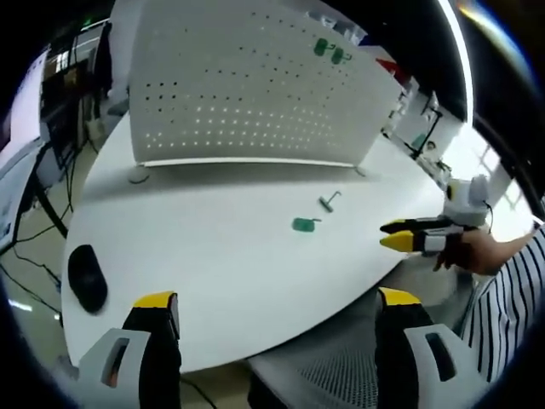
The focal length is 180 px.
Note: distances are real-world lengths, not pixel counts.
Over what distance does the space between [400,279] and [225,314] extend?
36.8 centimetres

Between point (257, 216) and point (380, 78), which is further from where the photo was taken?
point (380, 78)

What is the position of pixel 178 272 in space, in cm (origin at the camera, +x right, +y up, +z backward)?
(-13.2, -8.7, -21.0)

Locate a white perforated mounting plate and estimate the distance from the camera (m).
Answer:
(247, 86), 0.285 m

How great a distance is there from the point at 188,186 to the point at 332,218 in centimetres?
30.7

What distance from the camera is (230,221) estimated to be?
0.297 metres

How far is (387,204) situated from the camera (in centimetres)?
52.8

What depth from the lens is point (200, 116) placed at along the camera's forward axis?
0.295m

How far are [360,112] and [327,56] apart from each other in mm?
217

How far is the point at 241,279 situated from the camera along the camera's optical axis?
0.236 m

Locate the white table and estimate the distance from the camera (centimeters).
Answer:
[213,256], 24.4 centimeters

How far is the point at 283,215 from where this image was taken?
0.345m

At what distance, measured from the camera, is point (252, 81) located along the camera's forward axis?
0.280 m

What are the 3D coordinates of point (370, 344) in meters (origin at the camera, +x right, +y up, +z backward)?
(0.153, -0.220, -0.200)

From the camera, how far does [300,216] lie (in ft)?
1.175

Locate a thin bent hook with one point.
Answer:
[330,199]

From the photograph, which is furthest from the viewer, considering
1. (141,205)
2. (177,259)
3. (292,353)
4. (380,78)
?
(380,78)

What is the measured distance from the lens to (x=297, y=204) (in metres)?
0.379

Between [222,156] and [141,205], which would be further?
[222,156]

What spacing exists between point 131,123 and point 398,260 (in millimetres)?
656

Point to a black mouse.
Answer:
[87,277]

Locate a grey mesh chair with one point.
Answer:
(341,365)
